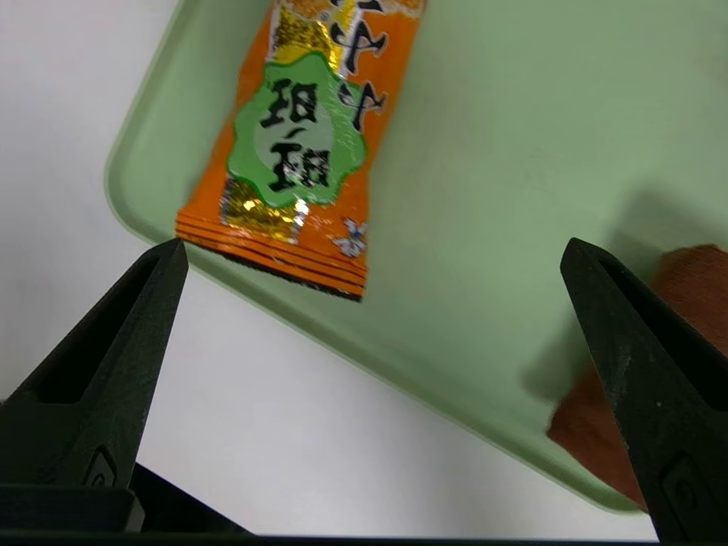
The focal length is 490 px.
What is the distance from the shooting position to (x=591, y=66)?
0.878 ft

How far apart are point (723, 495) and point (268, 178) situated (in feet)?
0.687

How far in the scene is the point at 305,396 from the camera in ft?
0.991

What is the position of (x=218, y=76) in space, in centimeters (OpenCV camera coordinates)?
(-8.3, -11.3, 27.7)

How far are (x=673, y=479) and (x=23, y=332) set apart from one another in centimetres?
35.5

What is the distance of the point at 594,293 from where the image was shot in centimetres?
10.7

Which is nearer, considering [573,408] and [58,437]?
[58,437]

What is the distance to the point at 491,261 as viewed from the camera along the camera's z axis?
28.5cm

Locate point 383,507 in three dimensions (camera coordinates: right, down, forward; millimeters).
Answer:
(12, 148, 309)

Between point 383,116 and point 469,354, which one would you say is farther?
point 469,354

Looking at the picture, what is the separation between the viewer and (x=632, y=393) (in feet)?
0.299

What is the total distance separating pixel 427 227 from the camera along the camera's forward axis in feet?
0.931

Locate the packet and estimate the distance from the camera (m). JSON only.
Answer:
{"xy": [296, 152], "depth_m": 0.234}

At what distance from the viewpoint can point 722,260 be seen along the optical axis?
0.218m

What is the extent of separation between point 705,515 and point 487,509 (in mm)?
259

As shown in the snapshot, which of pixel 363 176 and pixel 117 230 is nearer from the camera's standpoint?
pixel 363 176

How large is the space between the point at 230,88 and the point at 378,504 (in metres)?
0.268

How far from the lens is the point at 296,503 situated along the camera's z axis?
1.023 ft
